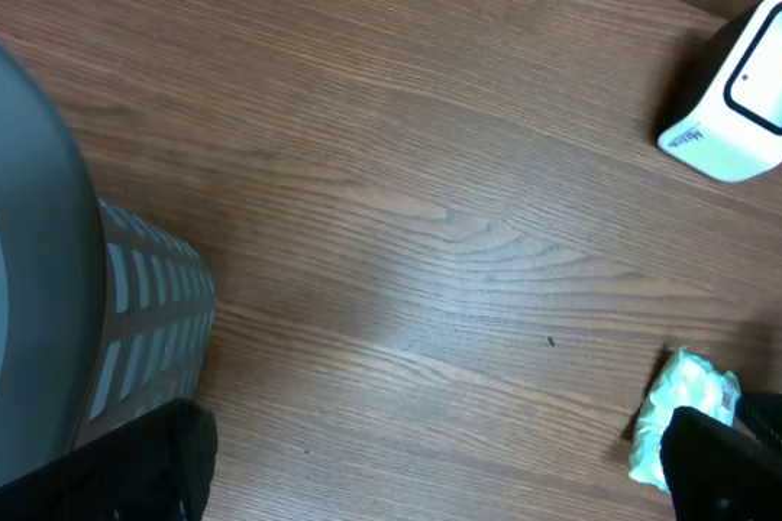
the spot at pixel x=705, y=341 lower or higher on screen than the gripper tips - higher
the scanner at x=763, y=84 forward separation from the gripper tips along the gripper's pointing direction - 315 mm
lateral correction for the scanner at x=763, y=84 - 256 mm right
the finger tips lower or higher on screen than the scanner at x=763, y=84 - lower
